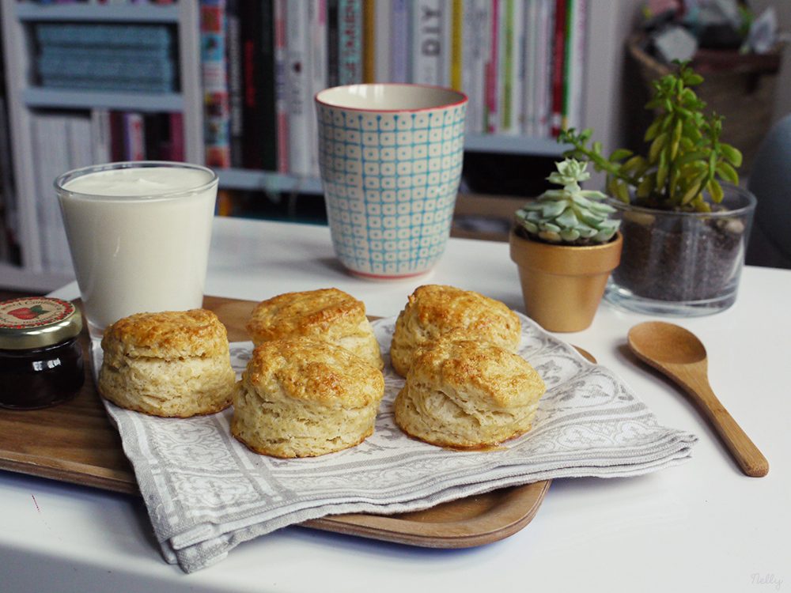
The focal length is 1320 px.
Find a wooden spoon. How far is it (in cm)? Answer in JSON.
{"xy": [695, 383], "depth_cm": 62.6}
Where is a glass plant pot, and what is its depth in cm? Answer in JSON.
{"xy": [682, 256], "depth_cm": 70.5}
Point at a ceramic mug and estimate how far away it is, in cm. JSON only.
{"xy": [390, 174], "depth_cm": 73.4}
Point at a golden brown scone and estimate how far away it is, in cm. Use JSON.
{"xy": [305, 399], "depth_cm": 54.4}
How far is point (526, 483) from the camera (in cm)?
53.4
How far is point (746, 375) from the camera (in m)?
0.648
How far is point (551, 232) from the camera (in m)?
0.677
